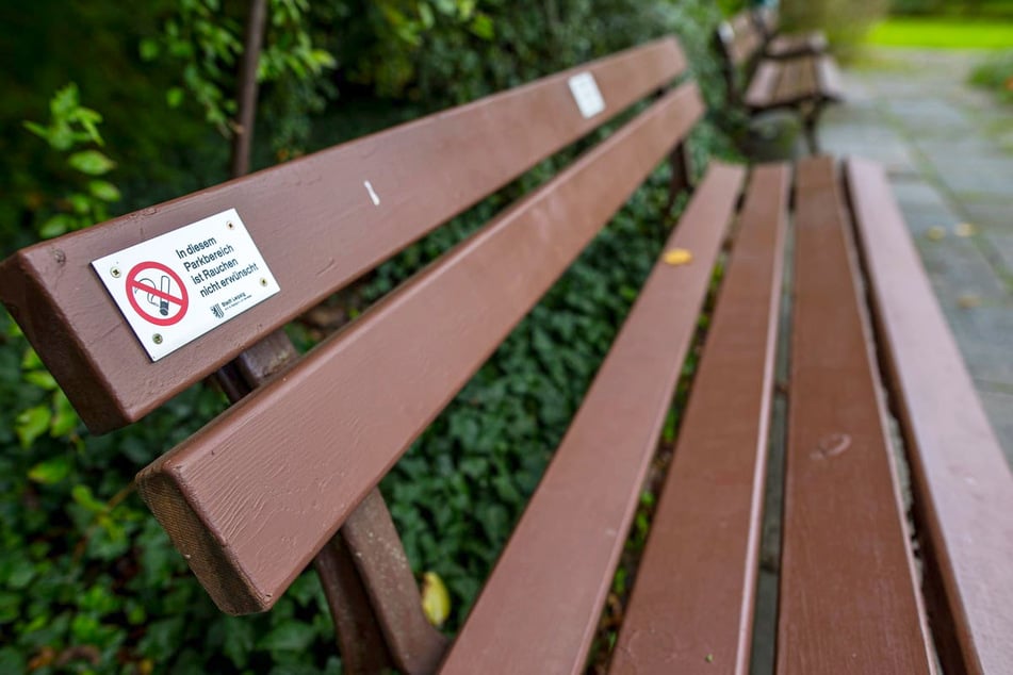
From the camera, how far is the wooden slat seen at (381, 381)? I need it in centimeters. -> ~82.7 cm
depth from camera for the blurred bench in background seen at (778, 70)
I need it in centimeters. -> ~474.1 cm
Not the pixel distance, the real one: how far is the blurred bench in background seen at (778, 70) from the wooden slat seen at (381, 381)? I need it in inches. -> ~183.3 in
